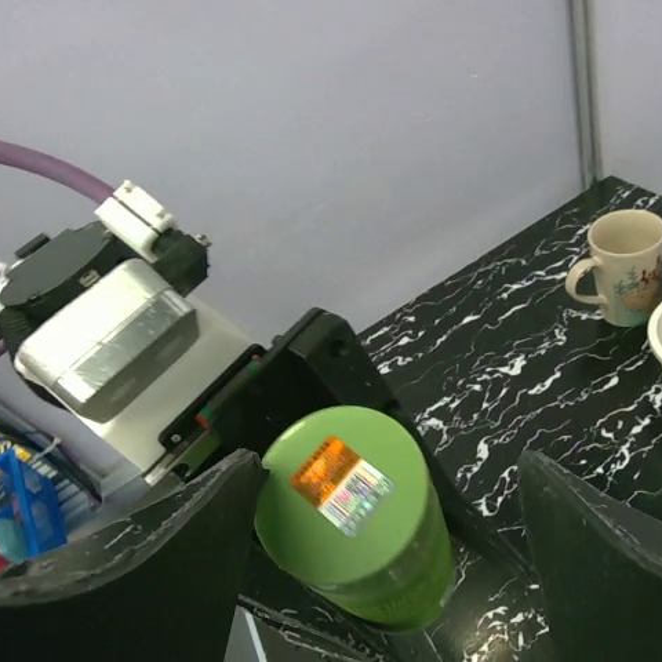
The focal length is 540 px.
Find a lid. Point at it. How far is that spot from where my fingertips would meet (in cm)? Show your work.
Where the fingertips would meet: pixel (388, 407), depth ≈ 14.9 cm
Lid: pixel (344, 495), depth ≈ 14.0 cm
Forward = object depth - fingertip depth = 14.0 - 14.9 = -0.9 cm
Right of the fingertips ≈ -1.1 cm
Down from the fingertips ≈ 2.2 cm
Total distance = √(forward² + right² + down²) = √((-0.9)² + (-1.1)² + 2.2²) = 2.6 cm
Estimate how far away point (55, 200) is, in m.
0.615
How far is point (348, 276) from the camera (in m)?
0.915
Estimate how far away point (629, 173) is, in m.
0.969
